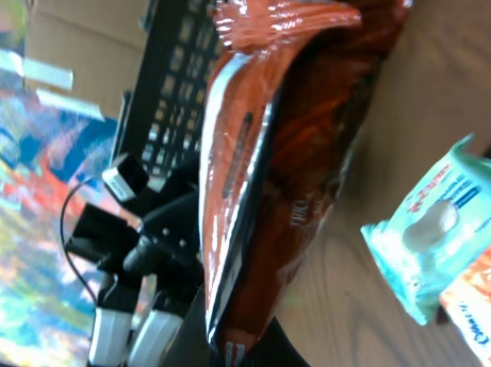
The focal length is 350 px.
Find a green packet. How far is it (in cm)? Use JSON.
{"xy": [473, 196], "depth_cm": 21.3}
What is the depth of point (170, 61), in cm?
40.5
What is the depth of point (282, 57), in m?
0.075
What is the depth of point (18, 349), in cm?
169.4
